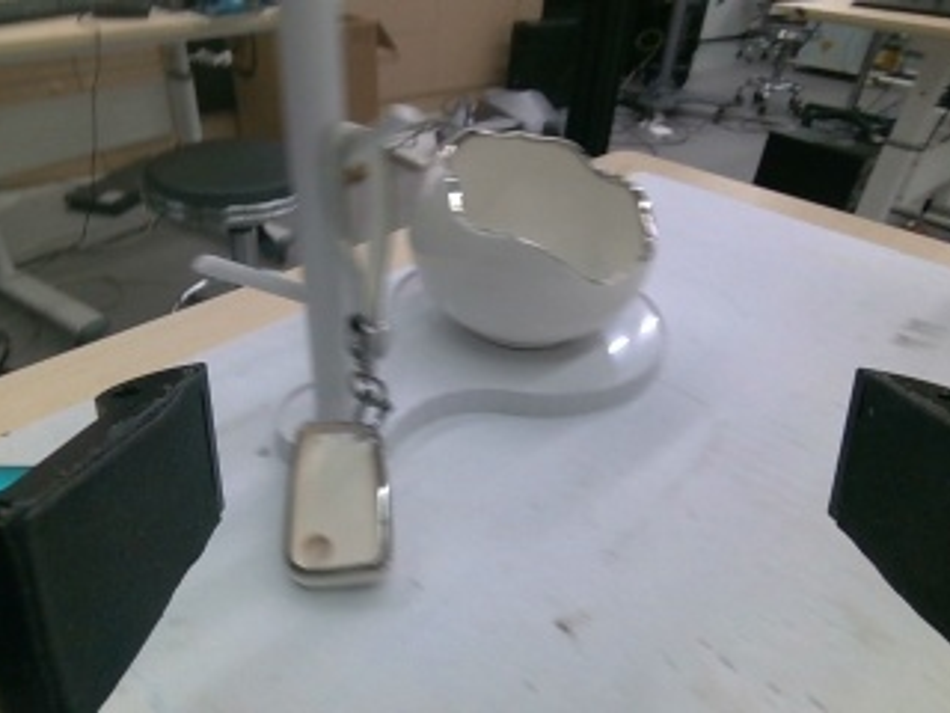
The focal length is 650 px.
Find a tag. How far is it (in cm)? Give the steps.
Position in the image: (339, 506)
Opposite edges: (289, 503), (387, 503)
Apparent size = 387 - 289 = 98 px
True size ≈ 4.0 cm
Depth = focal length · true size / apparent size = 650 · 4.0 / 98 = 26.5 cm
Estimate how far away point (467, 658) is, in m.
0.227
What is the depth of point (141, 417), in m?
0.071
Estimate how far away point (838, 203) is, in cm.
197.8
